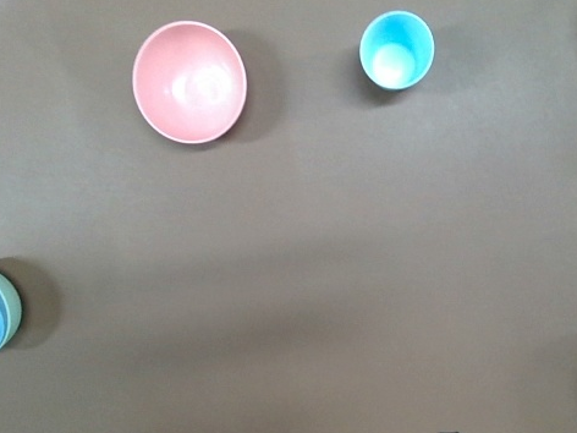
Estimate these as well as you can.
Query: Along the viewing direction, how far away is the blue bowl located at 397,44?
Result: 56.0 centimeters.
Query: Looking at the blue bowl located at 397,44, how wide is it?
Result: 8.2 centimeters.
